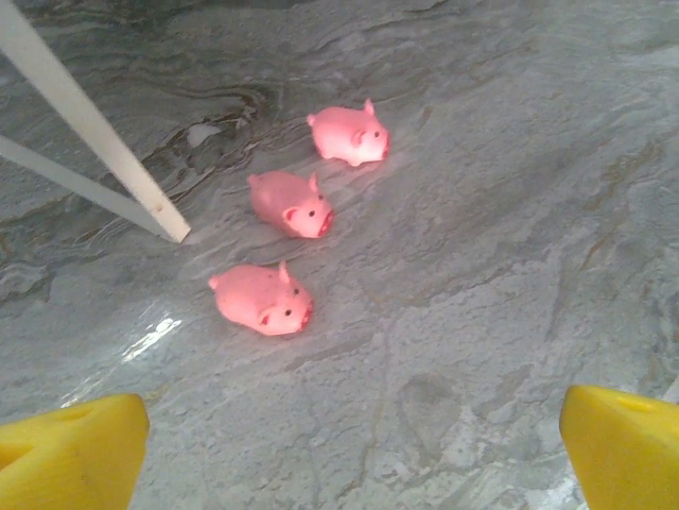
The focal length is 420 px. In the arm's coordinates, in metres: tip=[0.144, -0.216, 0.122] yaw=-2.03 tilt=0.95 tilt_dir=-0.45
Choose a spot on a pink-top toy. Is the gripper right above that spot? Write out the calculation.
Pink-top toy: at (350, 135)
Going straight down, the gripper lands at: (354, 449)
Error right in the image ≈ 0.000 m
Error up in the image ≈ 0.163 m
Image right, in the arm's axes = (cos(yaw), sin(yaw)) = (cos(-2.03), sin(-2.03)) = (-0.443, -0.896)
Image up, in the arm's axes = (-sin(yaw), cos(yaw)) = (0.896, -0.443)
Move = error right · image right + error up · image up = 0.000 · (-0.443, -0.896) + 0.163 · (0.896, -0.443) = (0.146, -0.072) m
Target = tip + move = (0.144, -0.216) + (0.146, -0.072) = (0.290, -0.288) m
Distance to move = √(0.146² + (-0.072)²) = 0.163 m
Lined up (within 0.02 m)? 0.163 ≥ 0.02, so no
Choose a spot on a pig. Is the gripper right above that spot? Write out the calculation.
Pig: at (291, 202)
Going straight down, the gripper lands at: (354, 449)
Error right in the image ≈ -0.032 m
Error up in the image ≈ 0.116 m
Image right, in the arm's axes = (cos(yaw), sin(yaw)) = (cos(-2.03), sin(-2.03)) = (-0.443, -0.896)
Image up, in the arm's axes = (-sin(yaw), cos(yaw)) = (0.896, -0.443)
Move = error right · image right + error up · image up = -0.032 · (-0.443, -0.896) + 0.116 · (0.896, -0.443) = (0.118, -0.023) m
Target = tip + move = (0.144, -0.216) + (0.118, -0.023) = (0.262, -0.239) m
Distance to move = √(0.118² + (-0.023)²) = 0.120 m
Lined up (within 0.02 m)? 0.120 ≥ 0.02, so no
